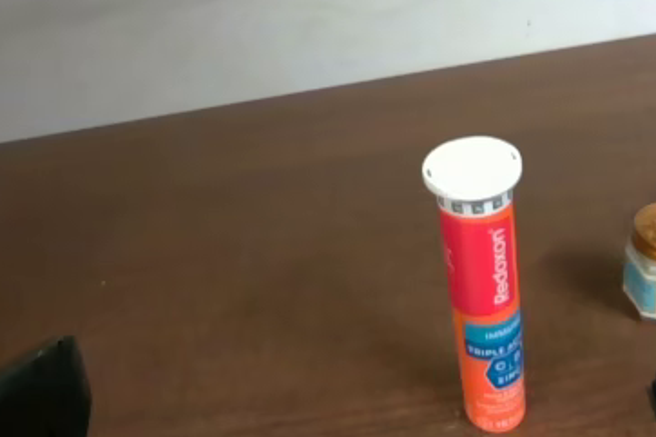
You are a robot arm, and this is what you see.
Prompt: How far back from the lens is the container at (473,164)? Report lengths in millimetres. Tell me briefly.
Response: Depth: 201 millimeters.

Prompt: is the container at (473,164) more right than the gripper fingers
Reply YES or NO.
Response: YES

